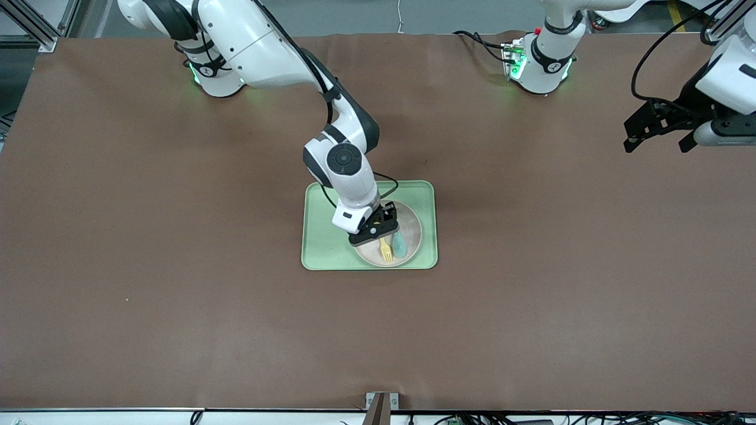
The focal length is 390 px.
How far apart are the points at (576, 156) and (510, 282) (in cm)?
46.4
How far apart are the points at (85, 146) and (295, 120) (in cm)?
67.3
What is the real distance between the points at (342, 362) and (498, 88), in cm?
98.9
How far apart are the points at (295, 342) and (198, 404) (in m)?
0.276
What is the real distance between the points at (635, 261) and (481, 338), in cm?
49.1
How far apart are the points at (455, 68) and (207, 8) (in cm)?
88.7
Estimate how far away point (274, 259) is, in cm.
110.7
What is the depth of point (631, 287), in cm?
105.4
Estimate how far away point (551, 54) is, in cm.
114.0
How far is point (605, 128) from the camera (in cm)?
123.4
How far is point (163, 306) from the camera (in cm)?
106.2
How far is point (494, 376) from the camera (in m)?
0.984
